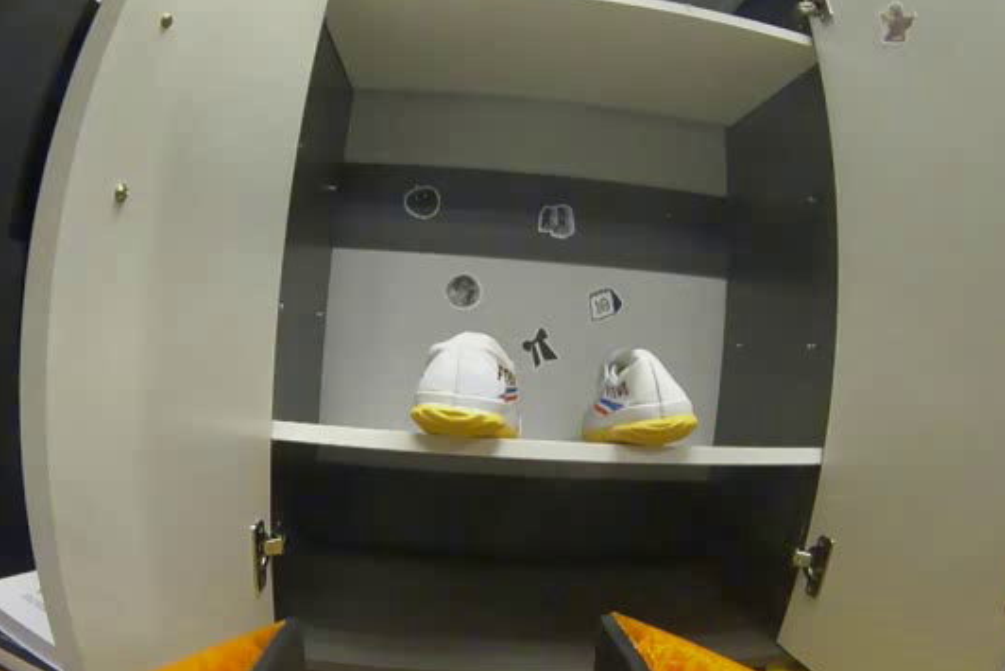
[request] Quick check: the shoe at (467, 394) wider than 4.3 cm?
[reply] Yes
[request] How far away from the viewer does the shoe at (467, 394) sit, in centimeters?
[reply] About 39.2 cm from the camera.
